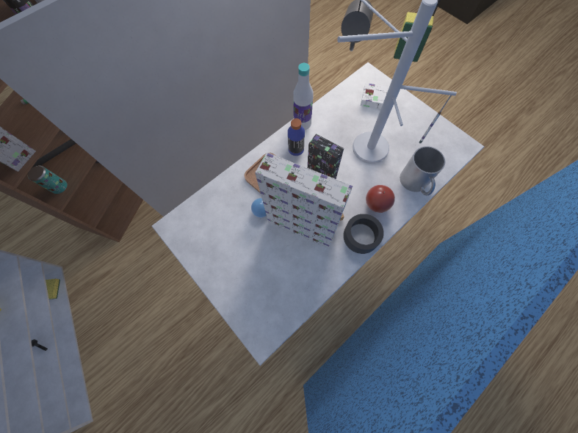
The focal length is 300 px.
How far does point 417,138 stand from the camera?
0.975 metres

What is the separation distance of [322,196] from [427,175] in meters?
0.392

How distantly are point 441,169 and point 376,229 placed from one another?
24.0cm

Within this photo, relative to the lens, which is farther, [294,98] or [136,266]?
[136,266]

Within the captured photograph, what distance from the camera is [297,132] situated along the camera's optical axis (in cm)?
86.3

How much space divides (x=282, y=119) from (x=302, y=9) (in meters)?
0.541

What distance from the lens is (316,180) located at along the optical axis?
23.42 inches

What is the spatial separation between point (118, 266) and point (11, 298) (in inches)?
16.44

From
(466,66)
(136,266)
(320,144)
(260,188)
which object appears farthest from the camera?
(466,66)

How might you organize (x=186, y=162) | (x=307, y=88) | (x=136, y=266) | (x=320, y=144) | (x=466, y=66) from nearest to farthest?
(x=320, y=144), (x=307, y=88), (x=186, y=162), (x=136, y=266), (x=466, y=66)

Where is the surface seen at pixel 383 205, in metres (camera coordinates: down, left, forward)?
(-0.031, -0.262, 0.826)

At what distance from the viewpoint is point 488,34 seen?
207.4 centimetres

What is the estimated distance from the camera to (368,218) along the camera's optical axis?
0.829 m

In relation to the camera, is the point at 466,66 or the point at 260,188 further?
the point at 466,66

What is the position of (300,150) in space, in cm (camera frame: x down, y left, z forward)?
(-20.8, -3.5, 94.0)

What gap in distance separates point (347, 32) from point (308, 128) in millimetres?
331

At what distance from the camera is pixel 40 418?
1076mm

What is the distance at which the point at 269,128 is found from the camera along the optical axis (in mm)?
1571

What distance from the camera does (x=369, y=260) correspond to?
5.001 ft

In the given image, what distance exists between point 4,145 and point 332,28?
6.685 feet

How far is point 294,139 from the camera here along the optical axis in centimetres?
88.2

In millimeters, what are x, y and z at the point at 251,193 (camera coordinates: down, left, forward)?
(-71, 116, 919)

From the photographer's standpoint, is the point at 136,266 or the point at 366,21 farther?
the point at 136,266
